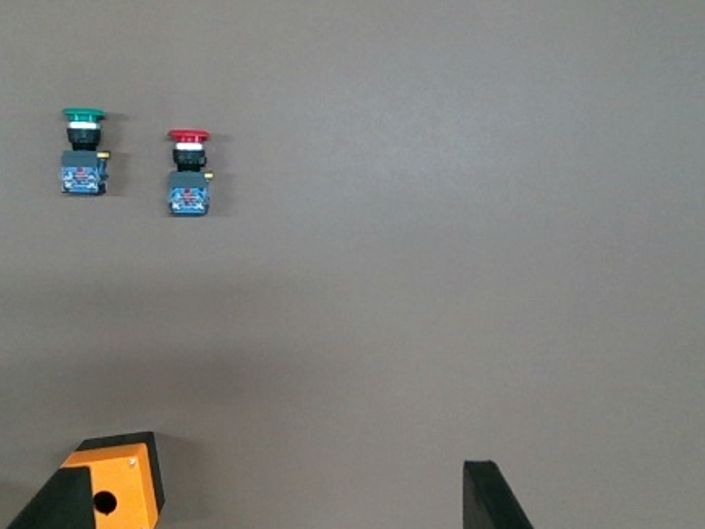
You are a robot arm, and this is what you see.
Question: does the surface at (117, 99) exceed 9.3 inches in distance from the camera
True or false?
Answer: true

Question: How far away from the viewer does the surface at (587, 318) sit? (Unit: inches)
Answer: 25.3

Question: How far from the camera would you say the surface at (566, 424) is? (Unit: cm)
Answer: 65.4

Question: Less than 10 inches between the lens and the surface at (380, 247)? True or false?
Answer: false

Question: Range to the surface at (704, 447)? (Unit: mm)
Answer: 667

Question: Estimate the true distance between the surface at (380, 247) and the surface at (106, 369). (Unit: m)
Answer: 0.297

